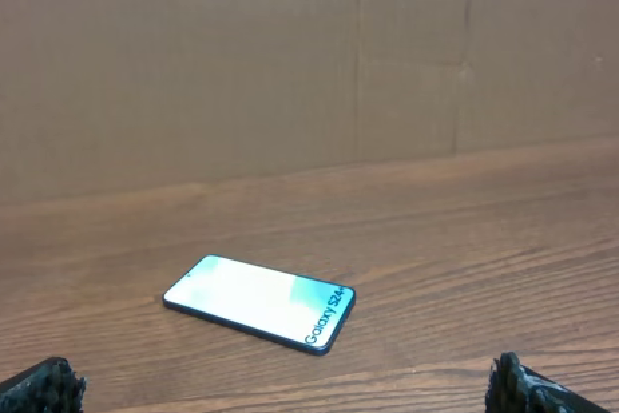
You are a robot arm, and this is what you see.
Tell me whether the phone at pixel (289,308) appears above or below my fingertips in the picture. Above.
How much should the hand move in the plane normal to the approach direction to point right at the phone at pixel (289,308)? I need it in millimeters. Right 1 mm, down 144 mm.
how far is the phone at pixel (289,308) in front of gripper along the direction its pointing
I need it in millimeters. Approximately 221 mm.
